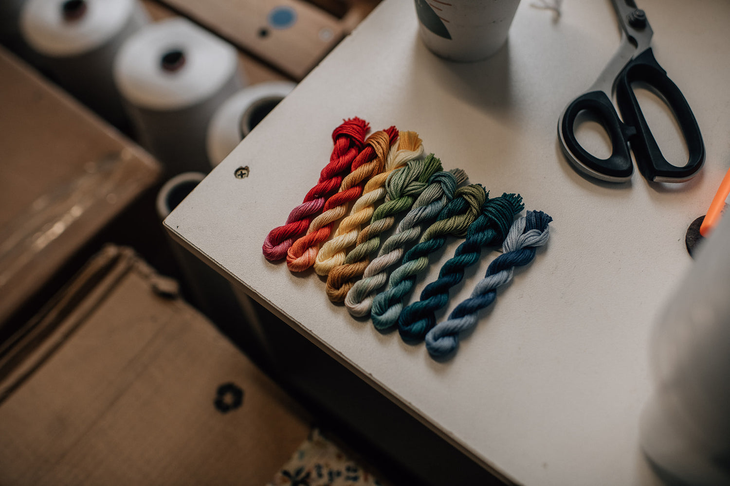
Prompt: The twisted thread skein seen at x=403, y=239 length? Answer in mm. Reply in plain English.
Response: At its longest, the twisted thread skein seen at x=403, y=239 measures roughly 98 mm.

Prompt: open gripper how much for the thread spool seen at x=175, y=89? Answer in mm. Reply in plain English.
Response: The thread spool seen at x=175, y=89 has a width of 118 mm.

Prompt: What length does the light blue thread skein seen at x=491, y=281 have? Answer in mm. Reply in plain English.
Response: The overall length of the light blue thread skein seen at x=491, y=281 works out to 96 mm.

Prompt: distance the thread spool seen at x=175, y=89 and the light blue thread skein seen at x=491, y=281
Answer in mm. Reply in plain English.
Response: The distance separating the thread spool seen at x=175, y=89 and the light blue thread skein seen at x=491, y=281 is roughly 377 mm.

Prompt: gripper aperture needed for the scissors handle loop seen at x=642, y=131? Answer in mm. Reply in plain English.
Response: A gripper closing on the scissors handle loop seen at x=642, y=131 needs an opening of about 40 mm.

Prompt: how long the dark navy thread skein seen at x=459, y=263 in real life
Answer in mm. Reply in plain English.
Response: Tip to tip, the dark navy thread skein seen at x=459, y=263 measures about 96 mm.

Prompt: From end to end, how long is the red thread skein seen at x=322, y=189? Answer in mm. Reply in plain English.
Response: The longest visible dimension of the red thread skein seen at x=322, y=189 is 97 mm.

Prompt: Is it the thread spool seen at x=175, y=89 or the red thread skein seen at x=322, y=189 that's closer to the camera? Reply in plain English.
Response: Of the thread spool seen at x=175, y=89 and the red thread skein seen at x=322, y=189, the one in front from the camera's view is the red thread skein.

